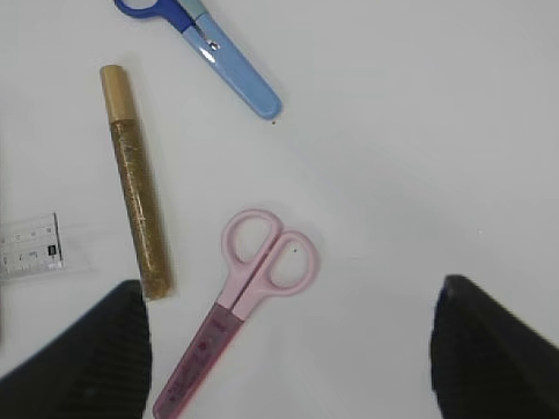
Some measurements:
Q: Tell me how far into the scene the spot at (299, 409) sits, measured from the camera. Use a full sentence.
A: The distance between the camera and the spot at (299, 409) comes out to 11.9 inches.
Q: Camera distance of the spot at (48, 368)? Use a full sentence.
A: Looking through the camera, the spot at (48, 368) is about 3.4 inches away.
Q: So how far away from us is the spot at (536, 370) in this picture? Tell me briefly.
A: The spot at (536, 370) sits 3.2 inches from the camera.
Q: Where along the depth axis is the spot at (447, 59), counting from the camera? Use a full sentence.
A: From the viewpoint of this photo, the spot at (447, 59) is 11.5 inches away.
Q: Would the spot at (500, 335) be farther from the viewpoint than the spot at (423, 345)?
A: no
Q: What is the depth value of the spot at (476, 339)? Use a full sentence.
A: The spot at (476, 339) has a depth from the camera of 3.7 inches.
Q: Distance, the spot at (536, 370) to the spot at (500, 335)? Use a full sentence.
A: The distance of the spot at (536, 370) from the spot at (500, 335) is about 0.4 inches.
